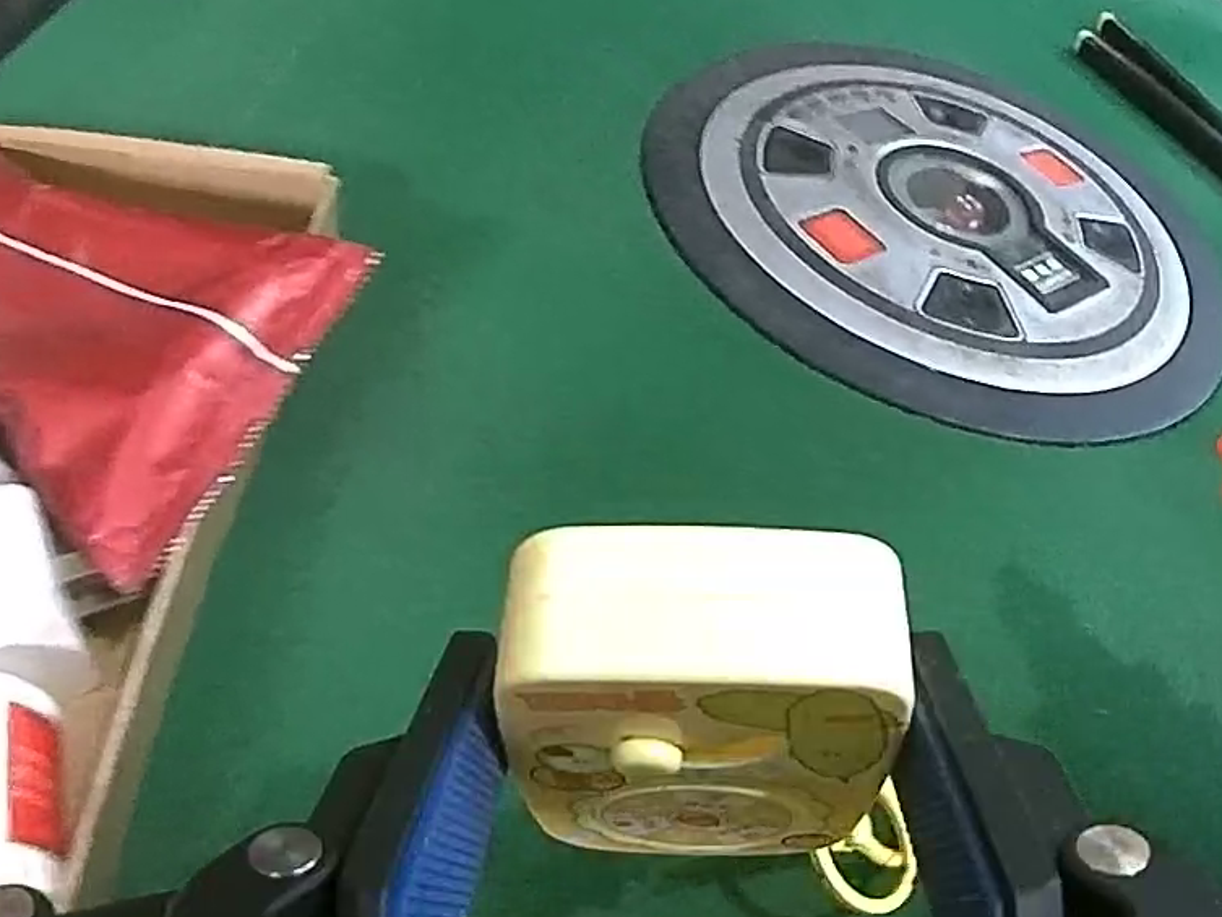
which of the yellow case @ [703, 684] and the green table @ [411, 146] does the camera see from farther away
The green table

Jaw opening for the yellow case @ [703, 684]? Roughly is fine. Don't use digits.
Four centimetres

